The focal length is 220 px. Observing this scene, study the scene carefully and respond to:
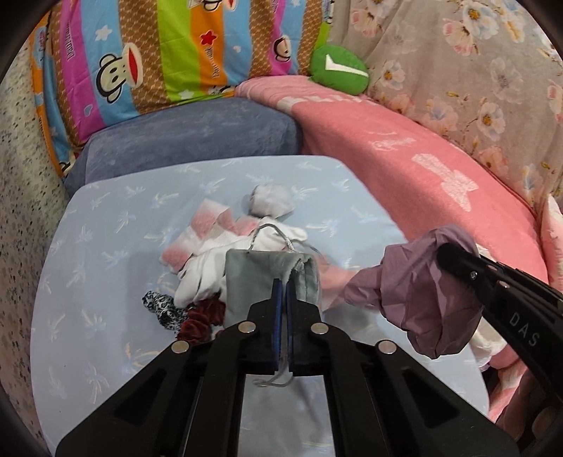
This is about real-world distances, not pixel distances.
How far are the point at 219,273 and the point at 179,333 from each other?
73 millimetres

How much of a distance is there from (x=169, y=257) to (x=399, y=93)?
122.2cm

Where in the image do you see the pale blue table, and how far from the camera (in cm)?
[105, 218], 28.1 cm

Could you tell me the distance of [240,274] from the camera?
149mm

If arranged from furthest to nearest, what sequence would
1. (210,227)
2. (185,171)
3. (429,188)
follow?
(429,188), (185,171), (210,227)

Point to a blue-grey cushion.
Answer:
(190, 137)

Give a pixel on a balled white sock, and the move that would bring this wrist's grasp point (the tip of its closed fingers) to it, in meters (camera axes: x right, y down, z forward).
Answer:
(271, 200), offset (-0.021, -0.076, 0.164)

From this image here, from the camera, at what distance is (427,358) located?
20.0cm

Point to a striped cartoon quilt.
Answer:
[158, 52]

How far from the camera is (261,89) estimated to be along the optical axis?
2.499 feet

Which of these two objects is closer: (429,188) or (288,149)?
(429,188)

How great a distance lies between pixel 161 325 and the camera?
19.7 cm

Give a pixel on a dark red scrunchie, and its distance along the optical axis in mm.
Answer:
(202, 322), 185 mm

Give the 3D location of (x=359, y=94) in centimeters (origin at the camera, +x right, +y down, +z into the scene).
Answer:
(41.6, -78.0, 101.2)

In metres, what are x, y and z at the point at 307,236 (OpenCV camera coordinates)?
(0.030, 0.009, 0.314)

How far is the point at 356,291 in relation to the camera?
18.0 cm

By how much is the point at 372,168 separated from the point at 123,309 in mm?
589

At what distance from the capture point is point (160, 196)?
1.087 feet

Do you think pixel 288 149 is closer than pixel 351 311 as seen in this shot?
No

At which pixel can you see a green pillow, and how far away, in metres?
[337, 69], 0.896 metres

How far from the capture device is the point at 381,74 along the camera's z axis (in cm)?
85.6

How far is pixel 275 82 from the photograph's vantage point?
80.9 cm

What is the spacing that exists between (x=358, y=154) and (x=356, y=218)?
266mm
